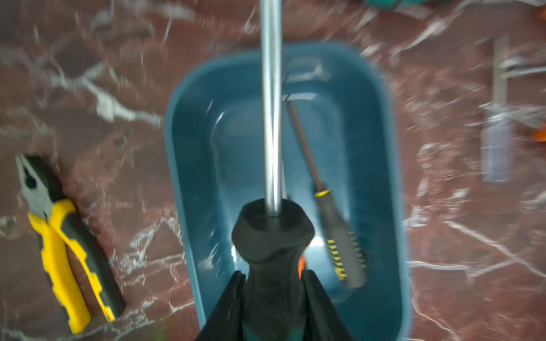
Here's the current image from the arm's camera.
Prompt: Find the distance between point 404,35 and the camera.
Response: That's 0.199 m.

Prompt: Is it the shallow teal plastic storage box located at 182,176 or point 84,68 that's farther from the camera?
Response: Point 84,68, I'd say.

Prompt: Looking at this photo, what's the depth of point 318,276?
Response: The depth is 0.210 m.

Prompt: quick q: point 368,209 under 0.39 m from the cam?
Response: yes

Prompt: What depth would a depth sensor at the camera report for point 206,51?
Response: Around 0.194 m.

Prompt: What's the camera depth reading for point 138,131?
Response: Looks like 0.198 m.

Prompt: How far away does point 103,307 sit from the point where this was shot?
Response: The depth is 0.193 m.

